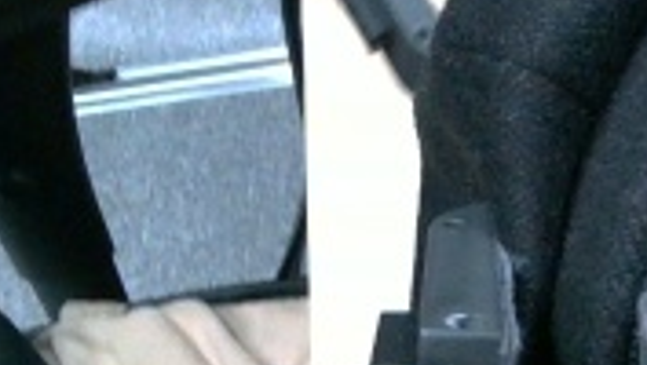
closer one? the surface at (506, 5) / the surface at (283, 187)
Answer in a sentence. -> The surface at (506, 5) and the surface at (283, 187) differ in depth, and the closer of them is the surface at (506, 5).
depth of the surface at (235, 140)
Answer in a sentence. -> The surface at (235, 140) appears at a camera distance of 40.6 inches.
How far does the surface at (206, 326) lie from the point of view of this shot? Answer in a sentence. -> The surface at (206, 326) sits 16.0 inches from the camera.
